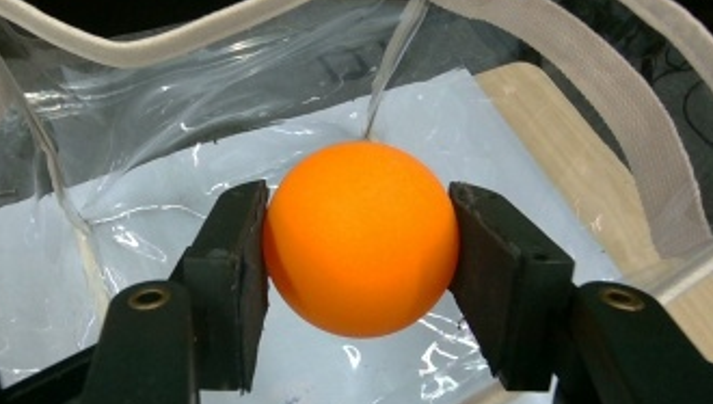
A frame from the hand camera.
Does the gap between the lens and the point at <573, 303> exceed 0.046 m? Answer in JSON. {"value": true}
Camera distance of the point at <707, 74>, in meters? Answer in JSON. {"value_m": 0.191}
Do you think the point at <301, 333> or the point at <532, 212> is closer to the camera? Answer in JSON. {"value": "point at <301, 333>"}
